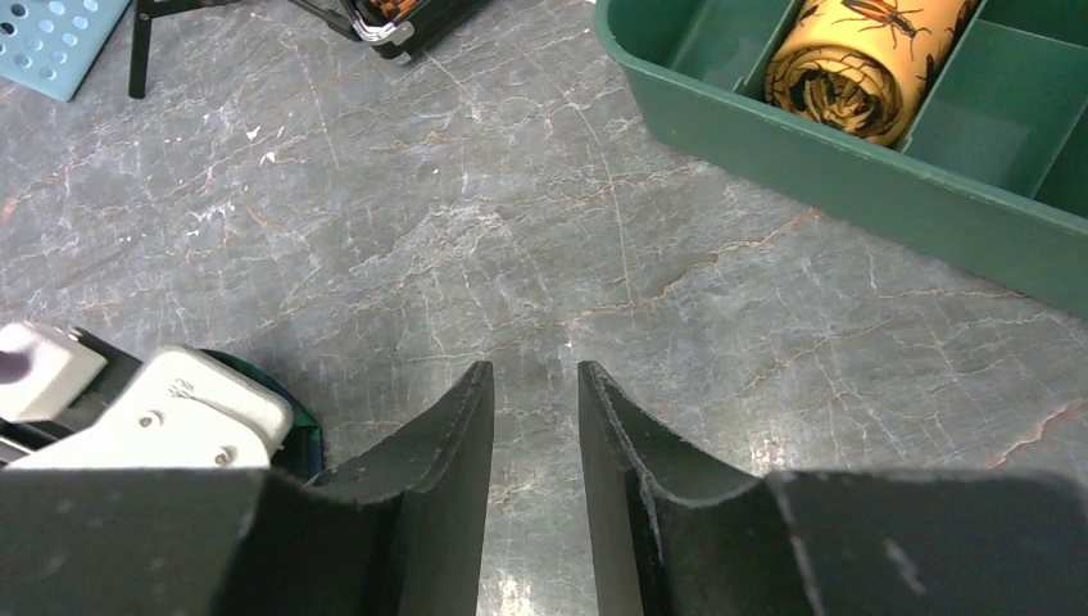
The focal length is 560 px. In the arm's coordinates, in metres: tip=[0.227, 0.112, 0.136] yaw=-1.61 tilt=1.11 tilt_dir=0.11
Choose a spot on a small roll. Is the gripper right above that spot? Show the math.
Small roll: pixel (858, 58)
Going straight down, the gripper lands at: (616, 393)
Gap right in the picture ≈ 0.101 m
Gap up in the picture ≈ 0.111 m
Picture right, in the arm's axes = (cos(yaw), sin(yaw)) = (cos(-1.61), sin(-1.61)) = (-0.039, -0.999)
Picture up, in the arm's axes = (-sin(yaw), cos(yaw)) = (0.999, -0.039)
Move = gap right × picture right + gap up × picture up = 0.101 × (-0.039, -0.999) + 0.111 × (0.999, -0.039) = (0.107, -0.105) m
New position = tip + move = (0.227, 0.112) + (0.107, -0.105) = (0.334, 0.007) m
Length of the move = √(0.107² + (-0.105)²) = 0.150 m
Lined up (within 0.02 m)? 0.150 ≥ 0.02, so no
